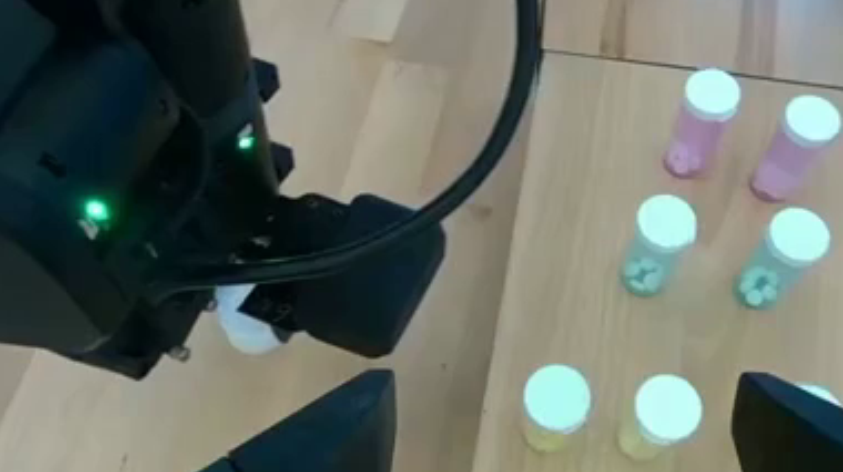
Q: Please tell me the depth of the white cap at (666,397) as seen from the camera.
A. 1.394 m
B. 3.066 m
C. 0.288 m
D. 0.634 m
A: C. 0.288 m
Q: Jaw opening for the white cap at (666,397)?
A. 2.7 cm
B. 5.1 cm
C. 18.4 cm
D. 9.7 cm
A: A. 2.7 cm
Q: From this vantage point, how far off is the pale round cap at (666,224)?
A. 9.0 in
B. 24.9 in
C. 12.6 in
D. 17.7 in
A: C. 12.6 in
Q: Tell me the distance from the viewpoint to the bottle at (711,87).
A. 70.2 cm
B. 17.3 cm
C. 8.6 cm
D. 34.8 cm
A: D. 34.8 cm
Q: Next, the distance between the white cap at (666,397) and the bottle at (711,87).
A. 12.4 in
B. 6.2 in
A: B. 6.2 in
